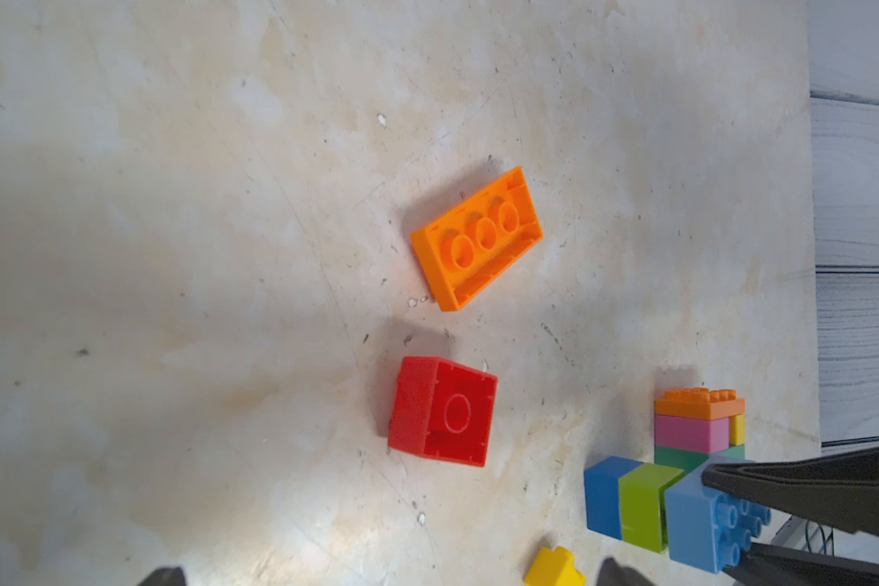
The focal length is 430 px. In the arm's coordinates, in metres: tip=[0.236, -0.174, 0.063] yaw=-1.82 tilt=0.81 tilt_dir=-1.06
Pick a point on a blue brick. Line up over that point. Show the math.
Blue brick: pixel (601, 477)
Where the gripper would land: (283, 514)
Offset right in the image ~ 0.172 m
Offset up in the image ~ -0.012 m, after correcting for the viewing angle (in raw pixels, the point is above the landing spot)
Image right, in the arm's axes = (cos(yaw), sin(yaw)) = (cos(-1.82), sin(-1.82)) = (-0.247, -0.969)
Image up, in the arm's axes = (-sin(yaw), cos(yaw)) = (0.969, -0.247)
Move = offset right * image right + offset up * image up = 0.172 * (-0.247, -0.969) + (-0.012) * (0.969, -0.247) = (-0.054, -0.164) m
Target = tip + move = (0.236, -0.174) + (-0.054, -0.164) = (0.182, -0.338) m
Length of the move = sqrt((-0.054)**2 + (-0.164)**2) = 0.173 m
Already lined up (within 0.02 m)? 0.173 >= 0.02, so no
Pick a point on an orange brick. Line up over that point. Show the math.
Orange brick: pixel (472, 242)
Where the gripper would land: (283, 514)
Offset right in the image ~ 0.072 m
Offset up in the image ~ 0.089 m
Image right, in the arm's axes = (cos(yaw), sin(yaw)) = (cos(-1.82), sin(-1.82)) = (-0.247, -0.969)
Image up, in the arm's axes = (-sin(yaw), cos(yaw)) = (0.969, -0.247)
Move = offset right * image right + offset up * image up = 0.072 * (-0.247, -0.969) + 0.089 * (0.969, -0.247) = (0.068, -0.092) m
Target = tip + move = (0.236, -0.174) + (0.068, -0.092) = (0.304, -0.266) m
Length of the move = sqrt(0.068**2 + (-0.092)**2) = 0.114 m
Already lined up (within 0.02 m)? 0.114 >= 0.02, so no
